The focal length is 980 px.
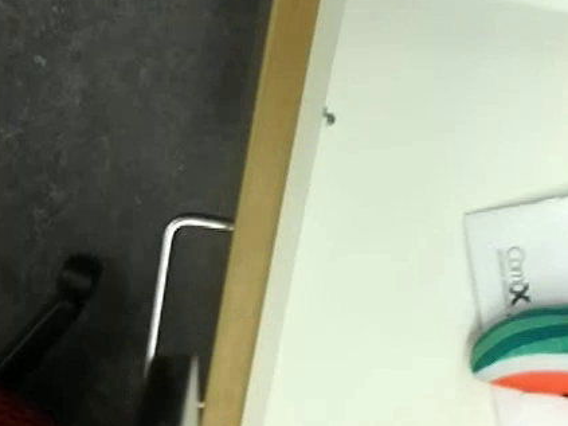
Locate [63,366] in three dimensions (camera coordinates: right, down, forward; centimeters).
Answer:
(-30.8, 21.5, 136.4)

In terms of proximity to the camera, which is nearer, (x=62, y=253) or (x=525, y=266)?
(x=525, y=266)

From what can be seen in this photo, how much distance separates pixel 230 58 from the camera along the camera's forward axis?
1228 millimetres

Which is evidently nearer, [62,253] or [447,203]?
[447,203]

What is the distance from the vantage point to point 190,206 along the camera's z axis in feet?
4.234

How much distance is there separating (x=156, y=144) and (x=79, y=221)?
14.6 cm

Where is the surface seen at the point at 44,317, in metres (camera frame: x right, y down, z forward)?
(-0.309, 0.136, 1.264)

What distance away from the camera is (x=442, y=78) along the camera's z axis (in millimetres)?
517

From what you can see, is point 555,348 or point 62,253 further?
point 62,253

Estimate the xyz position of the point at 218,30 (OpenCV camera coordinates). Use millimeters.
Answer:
(-81, -223, 1216)

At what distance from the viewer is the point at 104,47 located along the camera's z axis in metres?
1.215

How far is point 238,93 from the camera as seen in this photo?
4.078 feet

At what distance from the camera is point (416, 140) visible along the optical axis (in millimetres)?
527

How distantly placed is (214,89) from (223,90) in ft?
0.039

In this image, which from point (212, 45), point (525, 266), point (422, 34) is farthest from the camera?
point (212, 45)

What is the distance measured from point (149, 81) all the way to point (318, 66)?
84.0 cm

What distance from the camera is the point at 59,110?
123.7 centimetres

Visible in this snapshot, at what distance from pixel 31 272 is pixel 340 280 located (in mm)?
840

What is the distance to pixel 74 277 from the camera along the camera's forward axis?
4.169 ft

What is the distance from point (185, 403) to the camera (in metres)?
0.139

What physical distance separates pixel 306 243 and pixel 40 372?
917 mm

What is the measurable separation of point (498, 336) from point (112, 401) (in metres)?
0.940

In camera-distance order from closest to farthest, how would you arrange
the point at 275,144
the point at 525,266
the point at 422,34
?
the point at 275,144
the point at 422,34
the point at 525,266
